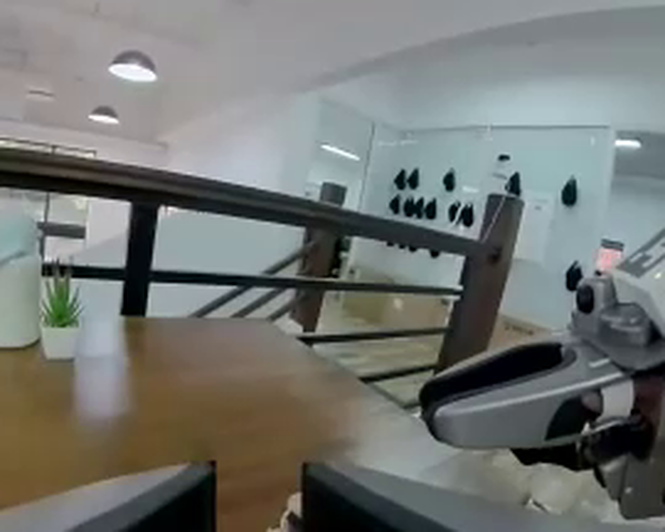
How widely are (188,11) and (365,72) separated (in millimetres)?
2674

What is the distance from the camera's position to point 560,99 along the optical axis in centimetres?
327.1

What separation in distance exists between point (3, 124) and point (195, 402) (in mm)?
6648

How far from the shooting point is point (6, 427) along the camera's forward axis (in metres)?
0.242

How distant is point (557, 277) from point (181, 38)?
202.52 inches

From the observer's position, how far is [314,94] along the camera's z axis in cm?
364.8

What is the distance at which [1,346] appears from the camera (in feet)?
1.187

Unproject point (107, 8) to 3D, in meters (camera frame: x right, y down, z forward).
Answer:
(-2.553, -3.187, 3.469)

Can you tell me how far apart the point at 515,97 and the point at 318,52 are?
2.077 m

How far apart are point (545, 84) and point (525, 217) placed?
4.339 feet

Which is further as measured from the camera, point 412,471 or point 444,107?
point 444,107

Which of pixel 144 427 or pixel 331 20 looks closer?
pixel 144 427

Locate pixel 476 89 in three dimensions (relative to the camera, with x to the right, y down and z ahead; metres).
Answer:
(1.589, -1.896, 3.826)

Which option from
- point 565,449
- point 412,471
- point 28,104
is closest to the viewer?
point 565,449

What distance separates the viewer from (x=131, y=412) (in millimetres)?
338

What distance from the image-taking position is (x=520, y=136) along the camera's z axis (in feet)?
11.967

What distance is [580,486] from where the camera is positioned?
1620mm

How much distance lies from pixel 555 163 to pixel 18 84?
696.2 centimetres

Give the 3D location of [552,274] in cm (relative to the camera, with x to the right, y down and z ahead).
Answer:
(207.9, 5.9, 334.7)

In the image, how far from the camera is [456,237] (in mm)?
1519

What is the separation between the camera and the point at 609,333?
19.0 cm

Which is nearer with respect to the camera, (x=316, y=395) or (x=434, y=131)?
(x=316, y=395)

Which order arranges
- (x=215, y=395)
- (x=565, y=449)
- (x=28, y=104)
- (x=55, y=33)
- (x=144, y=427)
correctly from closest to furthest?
1. (x=565, y=449)
2. (x=144, y=427)
3. (x=215, y=395)
4. (x=55, y=33)
5. (x=28, y=104)
